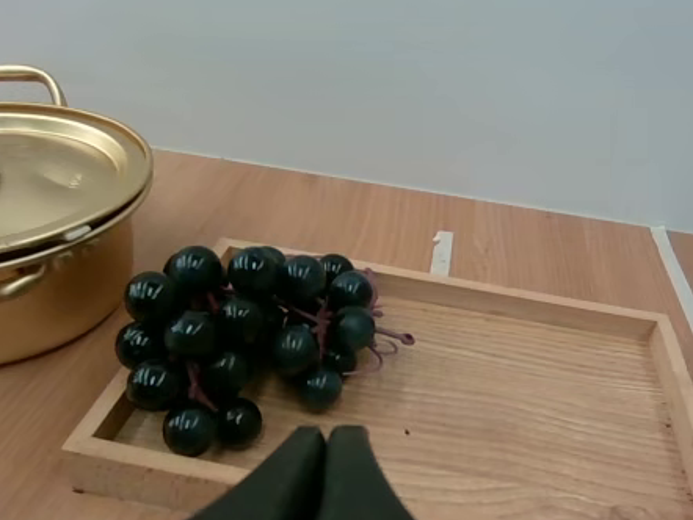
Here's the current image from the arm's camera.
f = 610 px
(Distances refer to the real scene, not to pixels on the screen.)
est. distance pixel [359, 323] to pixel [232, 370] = 6.0 centimeters
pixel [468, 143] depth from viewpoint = 45.9 centimeters
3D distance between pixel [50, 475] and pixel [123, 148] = 17.5 centimeters
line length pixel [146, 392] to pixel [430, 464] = 11.9 centimeters
